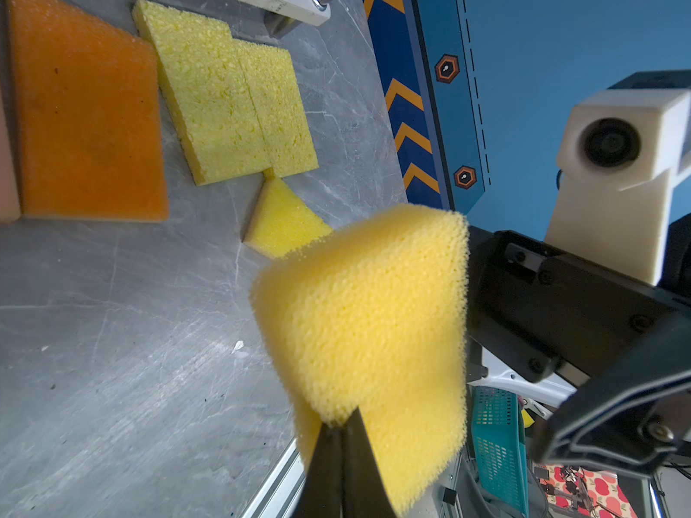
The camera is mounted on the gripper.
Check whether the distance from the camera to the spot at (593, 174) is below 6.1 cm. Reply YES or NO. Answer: NO.
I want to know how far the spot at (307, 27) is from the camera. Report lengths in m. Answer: ~0.373 m.
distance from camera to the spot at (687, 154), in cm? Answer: ~11.5 cm.
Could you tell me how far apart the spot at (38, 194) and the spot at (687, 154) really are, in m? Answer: ~0.296 m.
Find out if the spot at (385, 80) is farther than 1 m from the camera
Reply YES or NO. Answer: NO.
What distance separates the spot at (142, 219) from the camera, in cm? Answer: ~19.2 cm.
